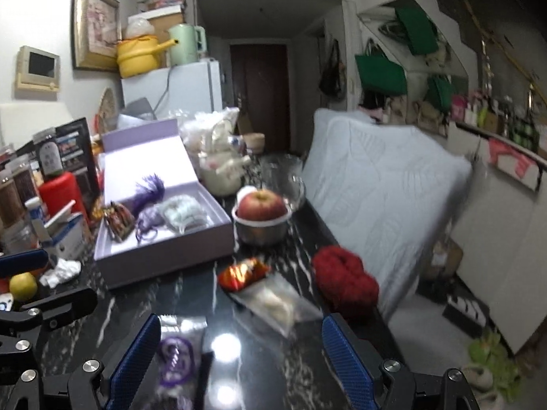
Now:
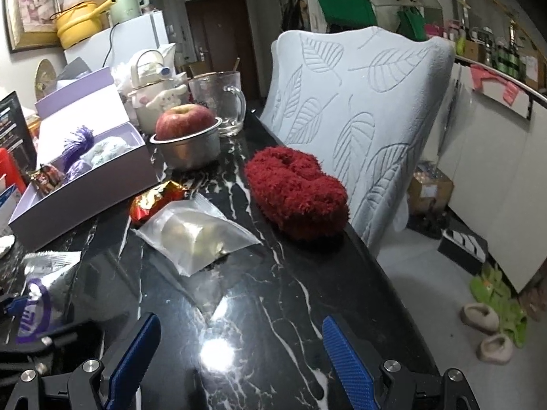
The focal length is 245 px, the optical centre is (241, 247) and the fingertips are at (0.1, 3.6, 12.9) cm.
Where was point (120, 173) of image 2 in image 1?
[206, 241]
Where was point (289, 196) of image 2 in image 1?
[346, 290]
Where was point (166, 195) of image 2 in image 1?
[256, 272]
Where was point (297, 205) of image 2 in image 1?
[350, 297]
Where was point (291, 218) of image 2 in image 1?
[345, 303]
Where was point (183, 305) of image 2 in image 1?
[262, 352]
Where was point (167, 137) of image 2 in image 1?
[249, 218]
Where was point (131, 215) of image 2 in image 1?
[220, 281]
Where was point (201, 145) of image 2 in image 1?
[274, 230]
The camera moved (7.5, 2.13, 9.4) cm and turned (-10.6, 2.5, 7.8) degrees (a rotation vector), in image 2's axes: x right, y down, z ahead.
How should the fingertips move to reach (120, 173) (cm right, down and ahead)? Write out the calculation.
In image 1: (206, 241)
Lens distortion: too large to triangulate
Depth by eye ~ 26.4 cm
Right of the camera ~ -14.9 cm
Down from the camera ~ -9.2 cm
From the fingertips = (right, down, depth) - fingertips = (-14.9, -9.2, 26.4) - (0.1, 3.6, 12.9) = (-15.0, -12.8, 13.5) cm
Between the fingers? no
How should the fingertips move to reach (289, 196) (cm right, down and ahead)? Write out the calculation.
In image 1: (346, 290)
Lens distortion: too large to triangulate
Depth by eye ~ 17.1 cm
Right of the camera = (x - centre x) * depth / focal length = (289 - 241) * 17.1 / 245 = 3.4 cm
Down from the camera = (y - centre y) * depth / focal length = (196 - 247) * 17.1 / 245 = -3.6 cm
From the fingertips = (right, down, depth) - fingertips = (3.4, -3.6, 17.1) - (0.1, 3.6, 12.9) = (3.3, -7.2, 4.2) cm
Between the fingers? no
